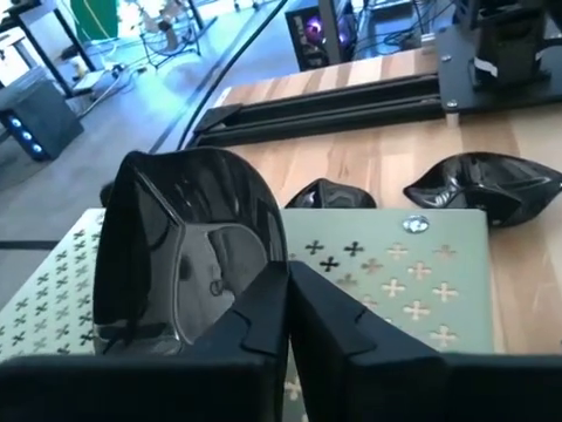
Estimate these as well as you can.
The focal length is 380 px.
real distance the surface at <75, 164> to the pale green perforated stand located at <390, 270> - 329 cm
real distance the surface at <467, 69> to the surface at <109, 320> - 44 cm
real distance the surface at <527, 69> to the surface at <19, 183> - 356 cm
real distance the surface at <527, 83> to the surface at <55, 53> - 453 cm
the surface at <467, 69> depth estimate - 43 cm
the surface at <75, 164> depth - 293 cm
